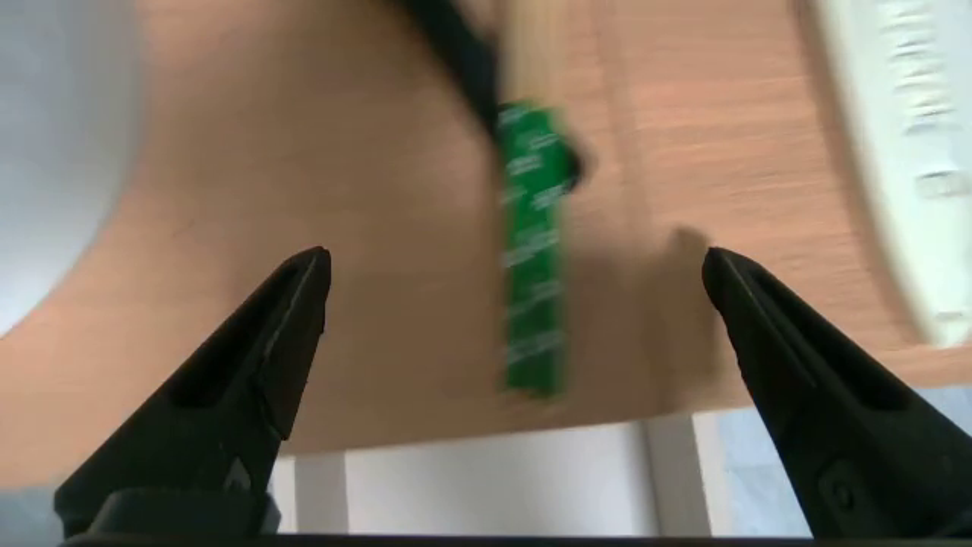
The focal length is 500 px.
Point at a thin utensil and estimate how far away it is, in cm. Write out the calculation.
Pixel: (535, 251)
Edges: (502, 199), (561, 197)
Span in the image = sqrt((561 - 502)**2 + (199 - 197)**2) = 59 px
Real span ~ 1.5 cm
Depth = focal length * real span / span in the image = 500 * 1.5 / 59 = 12.7 cm
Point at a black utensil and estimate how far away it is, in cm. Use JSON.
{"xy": [456, 53], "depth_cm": 14.0}
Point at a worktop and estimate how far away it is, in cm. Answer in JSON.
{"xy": [306, 183], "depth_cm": 13.9}
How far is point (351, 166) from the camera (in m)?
0.140
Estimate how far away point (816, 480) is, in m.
0.086
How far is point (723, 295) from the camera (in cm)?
11.4
